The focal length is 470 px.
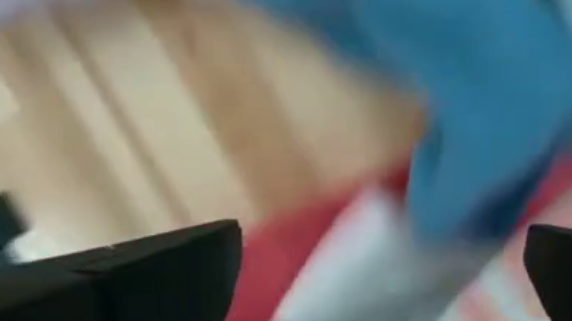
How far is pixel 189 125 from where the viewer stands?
0.858 ft

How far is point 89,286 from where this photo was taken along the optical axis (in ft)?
0.197

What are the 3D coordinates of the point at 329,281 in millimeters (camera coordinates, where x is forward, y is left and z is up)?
(240, -23, -62)

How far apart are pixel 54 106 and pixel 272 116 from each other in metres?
0.127

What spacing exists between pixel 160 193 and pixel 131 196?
0.059 ft

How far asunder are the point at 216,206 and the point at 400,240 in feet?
0.335

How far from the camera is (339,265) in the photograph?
237 mm

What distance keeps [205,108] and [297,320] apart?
0.122 m

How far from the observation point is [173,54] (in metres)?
0.258

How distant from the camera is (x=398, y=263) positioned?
22.9cm

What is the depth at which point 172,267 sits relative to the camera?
0.260 ft

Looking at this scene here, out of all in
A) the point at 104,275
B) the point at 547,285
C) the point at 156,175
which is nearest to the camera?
the point at 104,275

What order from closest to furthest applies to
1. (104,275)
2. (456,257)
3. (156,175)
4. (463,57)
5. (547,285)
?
1. (104,275)
2. (547,285)
3. (463,57)
4. (456,257)
5. (156,175)

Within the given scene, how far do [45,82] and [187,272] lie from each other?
23.7 centimetres

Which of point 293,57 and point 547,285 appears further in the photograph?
point 293,57

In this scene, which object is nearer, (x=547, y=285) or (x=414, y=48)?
(x=547, y=285)

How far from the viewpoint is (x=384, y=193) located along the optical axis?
0.232 metres

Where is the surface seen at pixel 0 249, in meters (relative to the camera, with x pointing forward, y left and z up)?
(0.300, 0.168, -0.053)

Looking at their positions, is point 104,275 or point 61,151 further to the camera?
point 61,151

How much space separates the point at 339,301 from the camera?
240mm

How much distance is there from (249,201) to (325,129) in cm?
5.7

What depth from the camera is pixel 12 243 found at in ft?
0.983

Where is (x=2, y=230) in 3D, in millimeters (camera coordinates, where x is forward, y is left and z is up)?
(294, 164, -41)
